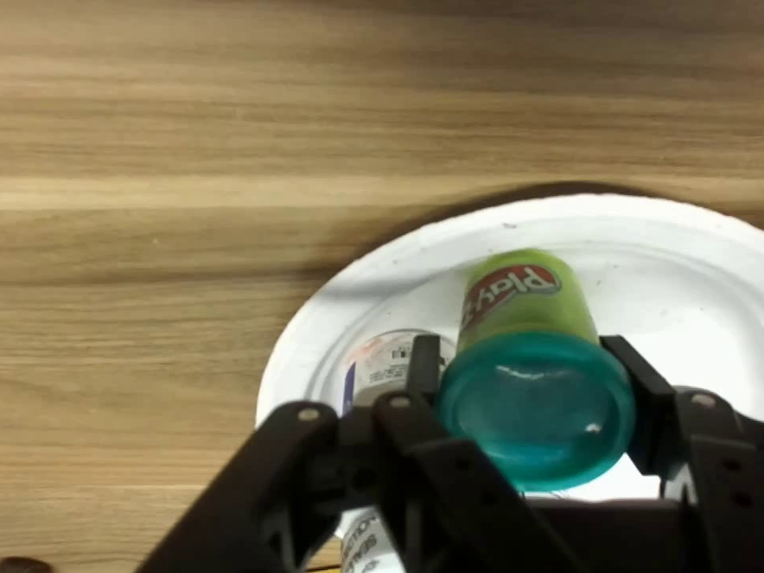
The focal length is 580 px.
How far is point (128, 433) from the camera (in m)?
0.259
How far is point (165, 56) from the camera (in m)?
0.159
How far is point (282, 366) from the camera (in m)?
0.207
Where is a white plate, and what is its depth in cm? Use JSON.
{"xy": [716, 299], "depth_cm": 19.6}
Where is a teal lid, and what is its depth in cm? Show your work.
Pixel: (535, 395)
Edges: (471, 345), (614, 462)
Size in the image = √((614 − 471)² + (462 − 345)²) = 185 px
Physical size ≈ 4.8 cm
Distance = focal length × physical size / size in the image = 580 × 4.8 / 185 = 15.0 cm
